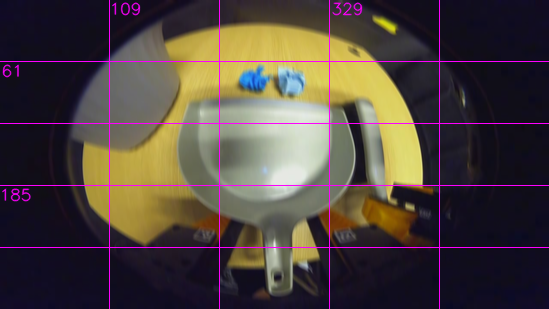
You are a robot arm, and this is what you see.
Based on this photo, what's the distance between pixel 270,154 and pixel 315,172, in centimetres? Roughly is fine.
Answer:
approximately 5 centimeters
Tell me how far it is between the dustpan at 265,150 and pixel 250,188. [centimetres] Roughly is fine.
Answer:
approximately 5 centimeters
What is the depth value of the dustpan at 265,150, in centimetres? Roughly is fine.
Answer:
approximately 15 centimeters
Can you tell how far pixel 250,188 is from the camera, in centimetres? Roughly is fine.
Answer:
approximately 14 centimeters
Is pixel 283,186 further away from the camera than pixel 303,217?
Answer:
yes
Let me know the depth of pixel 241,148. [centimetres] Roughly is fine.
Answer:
approximately 14 centimeters
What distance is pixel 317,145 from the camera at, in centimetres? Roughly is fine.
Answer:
approximately 15 centimeters
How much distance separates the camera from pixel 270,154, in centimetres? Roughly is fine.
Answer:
approximately 15 centimeters
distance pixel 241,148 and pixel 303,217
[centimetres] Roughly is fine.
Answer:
approximately 10 centimeters
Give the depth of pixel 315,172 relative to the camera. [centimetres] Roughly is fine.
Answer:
approximately 15 centimeters
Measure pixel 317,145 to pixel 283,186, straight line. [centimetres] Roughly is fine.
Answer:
approximately 7 centimeters
